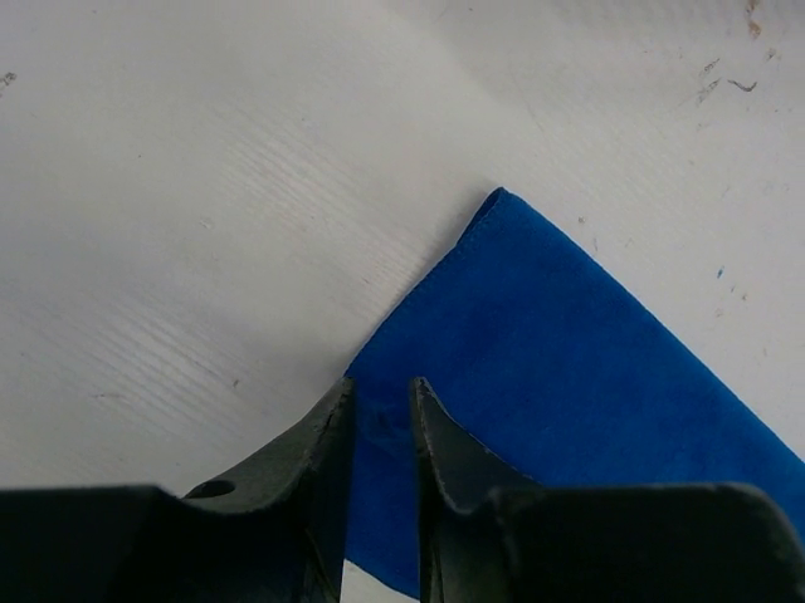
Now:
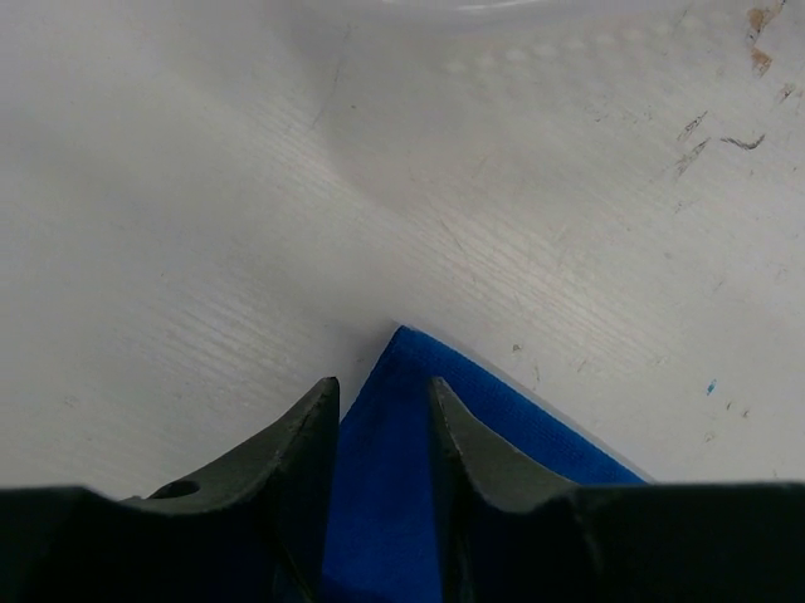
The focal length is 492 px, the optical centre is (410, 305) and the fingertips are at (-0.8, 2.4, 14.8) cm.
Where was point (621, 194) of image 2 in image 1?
[660, 110]
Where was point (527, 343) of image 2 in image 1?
[589, 218]
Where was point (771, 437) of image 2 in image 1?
[761, 319]
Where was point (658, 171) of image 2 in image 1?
[685, 97]
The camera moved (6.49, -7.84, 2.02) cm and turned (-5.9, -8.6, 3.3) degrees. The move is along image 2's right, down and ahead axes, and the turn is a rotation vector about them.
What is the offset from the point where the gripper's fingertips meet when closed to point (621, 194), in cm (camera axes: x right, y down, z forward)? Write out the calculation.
Match in image 1: (660, 110)
Lens distortion: small
With the camera's turn undone = (660, 110) rotated by (5.9, 8.6, -3.3) degrees = (763, 7)
Shift in y = 7 − 194 = -187 px
Pixels from centre = 7 − 305 = -298 px
Depth = (focal length × move down − pixels from centre × move ahead) ÷ shift = (492 × (-7.84) − (-298) × 2.02) ÷ (-187) = (-3857.28 − (-601.96)) ÷ (-187) = -3255.32 ÷ (-187) = 17.4 cm
Right of the camera = (x − centre x) × depth ÷ focal length = (621 − 410) × 17.4 ÷ 492 = 7.5 cm
Down from the camera = (y − centre y) × depth ÷ focal length = (194 − 305) × 17.4 ÷ 492 = -3.9 cm
From the fingertips = (right, down, depth) − fingertips = (7.5, -3.9, 17.4) − (-0.8, 2.4, 14.8) = (8.3, -6.3, 2.6) cm
Between the fingers? no
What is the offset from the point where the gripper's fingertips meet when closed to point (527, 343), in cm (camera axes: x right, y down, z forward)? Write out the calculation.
Match in image 1: (589, 218)
Lens distortion: small
With the camera's turn undone = (589, 218) rotated by (5.9, 8.6, -3.3) degrees = (677, 143)
Shift in y = 143 − 343 = -200 px
Pixels from centre = 143 − 305 = -162 px
Depth = (focal length × move down − pixels from centre × move ahead) ÷ shift = (492 × (-7.84) − (-162) × 2.02) ÷ (-200) = (-3857.28 − (-327.24)) ÷ (-200) = -3530.04 ÷ (-200) = 17.7 cm
Right of the camera = (x − centre x) × depth ÷ focal length = (527 − 410) × 17.7 ÷ 492 = 4.2 cm
Down from the camera = (y − centre y) × depth ÷ focal length = (343 − 305) × 17.7 ÷ 492 = 1.4 cm
From the fingertips = (right, down, depth) − fingertips = (4.2, 1.4, 17.7) − (-0.8, 2.4, 14.8) = (5.0, -1.0, 2.9) cm
Between the fingers? no
